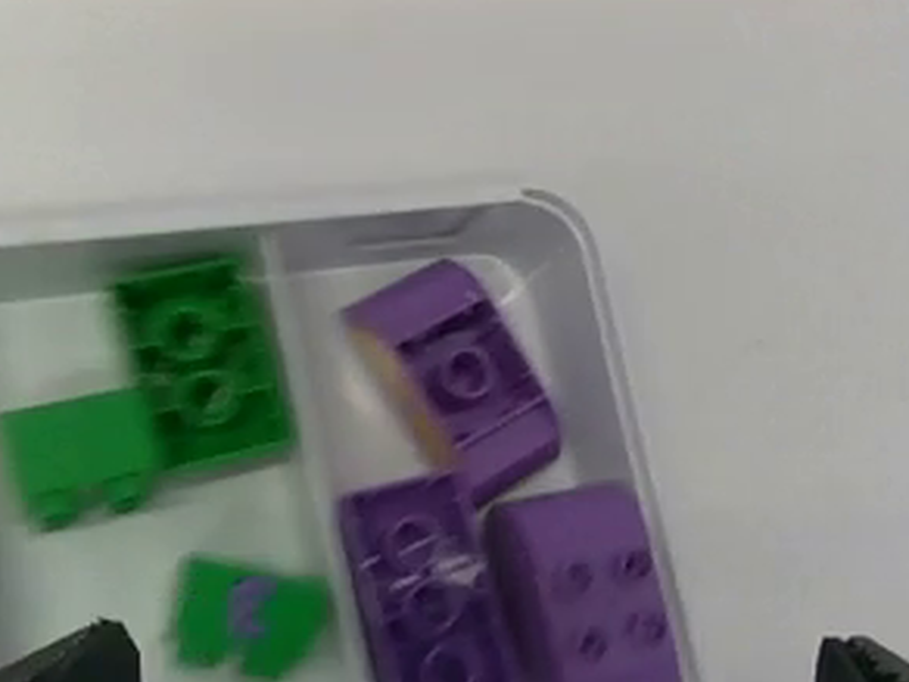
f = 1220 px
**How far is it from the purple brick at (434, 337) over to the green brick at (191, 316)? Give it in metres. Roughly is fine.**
0.06 m

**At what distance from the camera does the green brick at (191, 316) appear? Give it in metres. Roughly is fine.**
0.29 m

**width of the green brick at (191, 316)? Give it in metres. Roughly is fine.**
0.03 m

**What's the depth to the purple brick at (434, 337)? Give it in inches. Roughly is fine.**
12 in

